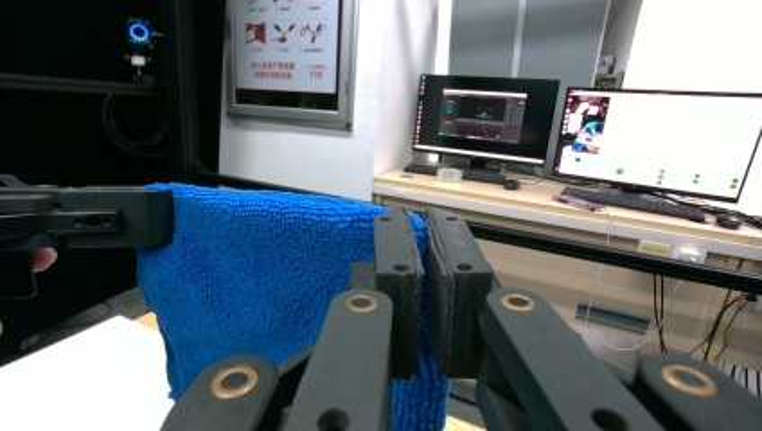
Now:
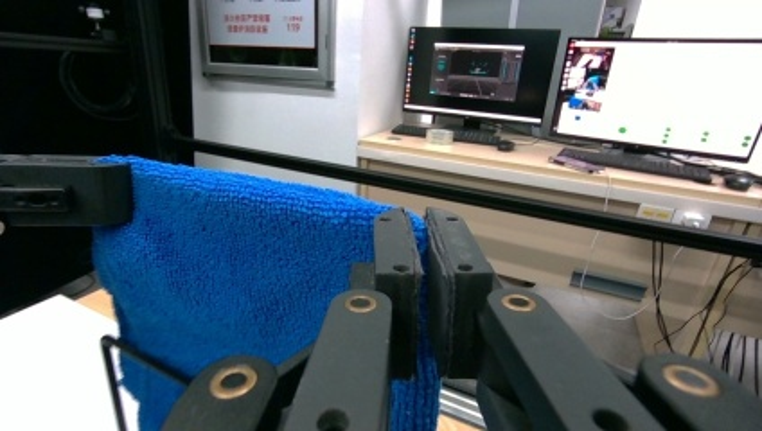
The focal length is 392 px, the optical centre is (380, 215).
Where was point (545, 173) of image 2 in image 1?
[550, 210]
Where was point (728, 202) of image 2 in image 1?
[721, 239]
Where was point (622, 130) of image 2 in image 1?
[620, 171]
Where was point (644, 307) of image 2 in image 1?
[647, 340]
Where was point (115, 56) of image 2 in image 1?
[152, 98]
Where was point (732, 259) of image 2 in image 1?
[728, 293]
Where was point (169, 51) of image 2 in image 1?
[202, 94]
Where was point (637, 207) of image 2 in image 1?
[637, 243]
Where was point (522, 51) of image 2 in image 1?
[524, 98]
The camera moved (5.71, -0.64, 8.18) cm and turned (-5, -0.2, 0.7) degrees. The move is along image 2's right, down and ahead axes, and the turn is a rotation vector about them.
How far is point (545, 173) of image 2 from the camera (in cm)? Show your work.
In image 1: (550, 210)
Lens distortion: small
With the camera's turn undone = (550, 210) rotated by (5, 0.2, -0.7) degrees = (552, 174)
Parallax in x = 552 − 545 = 7 px, too small to triangulate
Depth ≈ 119.9 cm
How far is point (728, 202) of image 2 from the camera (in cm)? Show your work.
In image 1: (721, 239)
Lens distortion: small
With the camera's turn undone = (721, 239) rotated by (5, 0.2, -0.7) degrees = (723, 201)
Parallax in x = 723 − 728 = -5 px, too small to triangulate
Depth ≈ 104.1 cm
